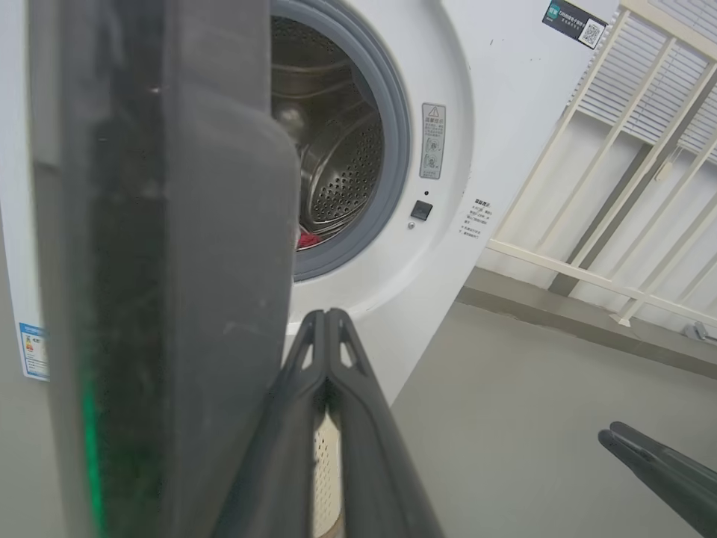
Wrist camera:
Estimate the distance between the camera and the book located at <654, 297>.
This photo doesn't show any book.
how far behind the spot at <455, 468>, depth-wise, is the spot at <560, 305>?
My estimate is 80.0 centimetres.
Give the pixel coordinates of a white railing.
<653, 187>
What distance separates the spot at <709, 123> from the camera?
Maybe 116.8 centimetres.
